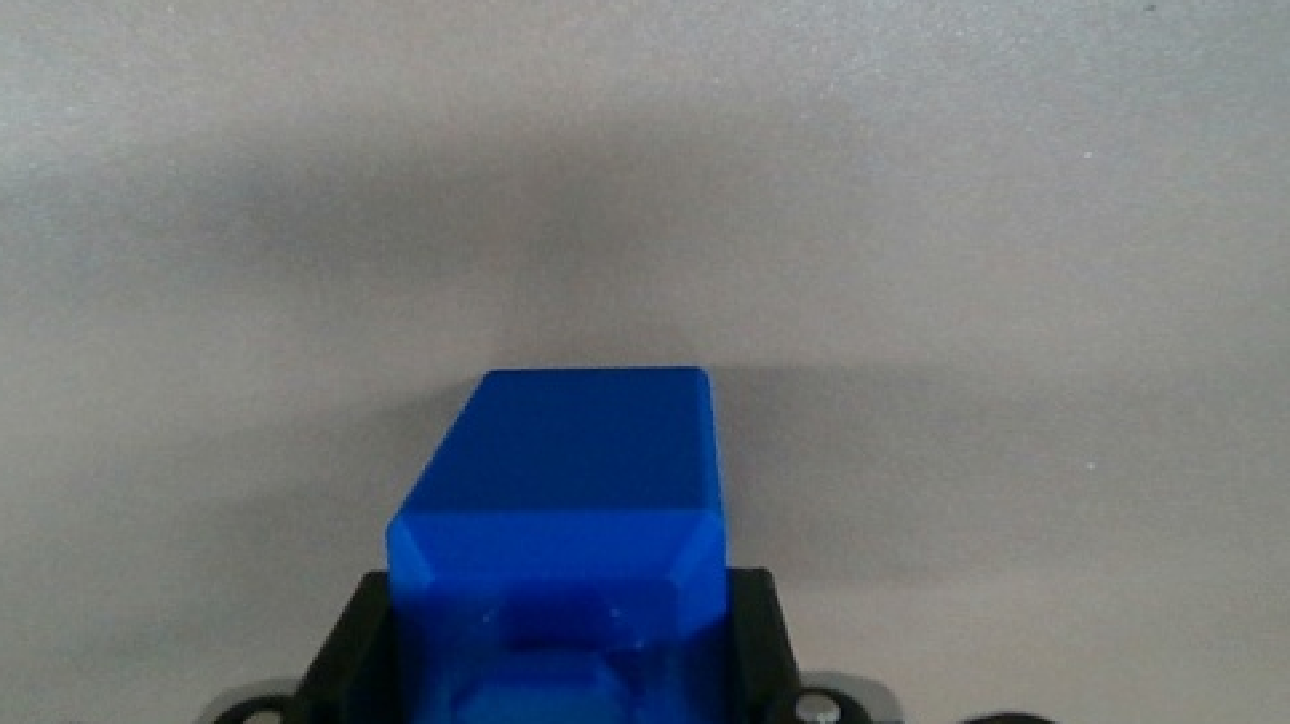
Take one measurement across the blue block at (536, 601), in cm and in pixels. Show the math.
True span ≈ 4.5 cm
Endpoints: (394, 603), (725, 599)
Span in the image = sqrt((725 - 394)^2 + (603 - 599)^2) = 331 px
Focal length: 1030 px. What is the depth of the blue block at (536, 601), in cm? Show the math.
Distance = focal length * true span / span in the image = 1030 * 4.5 / 331 = 14.0 cm
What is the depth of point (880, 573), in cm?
21.1
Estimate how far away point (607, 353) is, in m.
0.205
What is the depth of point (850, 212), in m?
0.198
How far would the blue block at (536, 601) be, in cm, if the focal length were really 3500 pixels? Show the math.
Distance = focal length * true span / span in the image = 3500 * 4.5 / 331 = 47.6 cm
